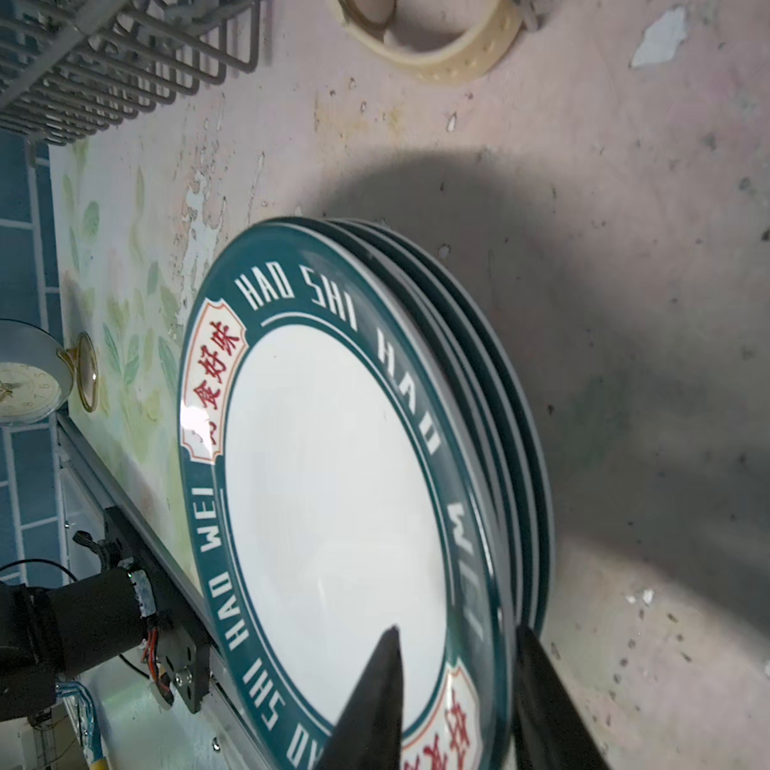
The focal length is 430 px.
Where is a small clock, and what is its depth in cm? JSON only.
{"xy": [1, 373], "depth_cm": 36.6}
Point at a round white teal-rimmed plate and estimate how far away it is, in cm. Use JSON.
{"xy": [339, 509], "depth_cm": 16.0}
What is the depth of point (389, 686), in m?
0.080
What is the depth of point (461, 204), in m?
0.136
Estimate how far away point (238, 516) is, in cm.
19.5
